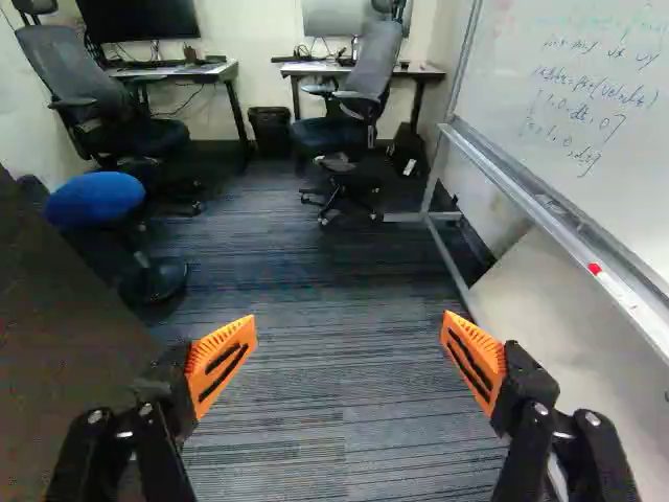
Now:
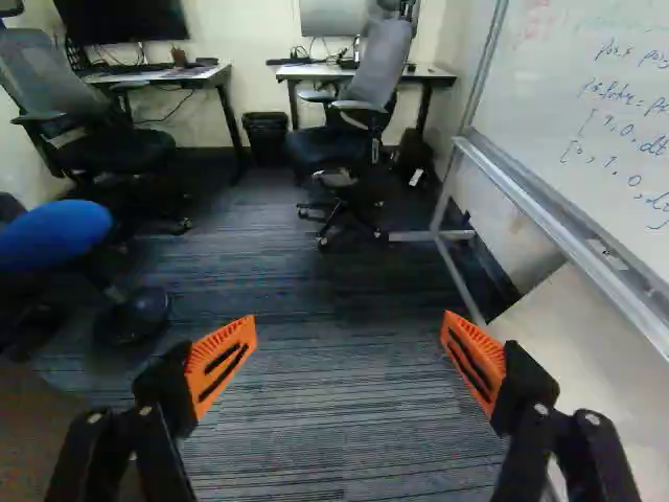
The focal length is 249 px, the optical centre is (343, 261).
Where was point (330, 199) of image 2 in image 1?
[330, 185]
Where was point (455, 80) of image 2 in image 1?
[444, 76]
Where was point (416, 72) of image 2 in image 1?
[409, 69]
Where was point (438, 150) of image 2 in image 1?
[429, 140]
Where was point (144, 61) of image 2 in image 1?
[158, 58]
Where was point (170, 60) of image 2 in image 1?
[182, 57]
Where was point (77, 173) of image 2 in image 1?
[103, 155]
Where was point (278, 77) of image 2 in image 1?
[282, 73]
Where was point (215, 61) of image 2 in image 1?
[224, 58]
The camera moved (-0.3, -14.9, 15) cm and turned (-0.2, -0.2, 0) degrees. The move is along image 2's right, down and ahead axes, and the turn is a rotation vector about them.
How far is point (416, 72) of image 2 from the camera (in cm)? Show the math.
In image 1: (409, 69)
Lens distortion: small
With the camera's turn undone = (409, 69) rotated by (0.2, 0.2, 0) degrees = (410, 67)
Shift in x = 410 - 416 = -6 px, too small to triangulate
Estimated depth: about 174.3 cm
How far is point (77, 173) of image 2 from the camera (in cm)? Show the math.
In image 1: (103, 155)
Lens distortion: too large to triangulate
Estimated depth: about 127.7 cm
